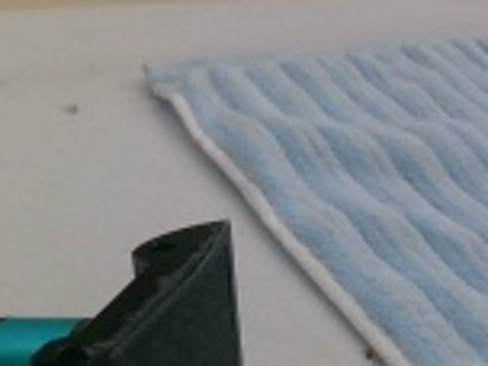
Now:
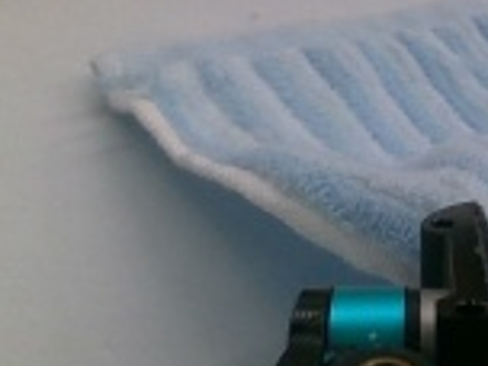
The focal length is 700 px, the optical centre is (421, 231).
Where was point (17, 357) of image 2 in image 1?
[108, 251]
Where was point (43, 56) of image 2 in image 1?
[122, 103]
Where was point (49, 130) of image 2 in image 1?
[126, 141]
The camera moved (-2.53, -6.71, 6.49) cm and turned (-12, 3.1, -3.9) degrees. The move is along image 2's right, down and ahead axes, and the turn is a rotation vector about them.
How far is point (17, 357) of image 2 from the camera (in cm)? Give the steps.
In image 1: (108, 251)
Lens distortion: small
Without the rotation = (108, 251) rotated by (12, -3.1, 3.9) degrees = (59, 78)
Shift in y = 78 − 357 = -279 px
Pixels from centre = 78 − 231 = -153 px
Depth = (focal length × move down − pixels from centre × move ahead) / shift = (700 × (-6.71) − (-153) × 6.49) / (-279) = (-4697 − (-992.97)) / (-279) = -3704.03 / (-279) = 13.3 cm
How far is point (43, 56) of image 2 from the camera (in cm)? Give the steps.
In image 1: (122, 103)
Lens distortion: small
Without the rotation = (122, 103) rotated by (12, -3.1, 3.9) degrees = (69, -87)
Shift in y = -87 − 56 = -143 px
Pixels from centre = -87 − 231 = -318 px
Depth = (focal length × move down − pixels from centre × move ahead) / shift = (700 × (-6.71) − (-318) × 6.49) / (-143) = (-4697 − (-2063.82)) / (-143) = -2633.18 / (-143) = 18.4 cm
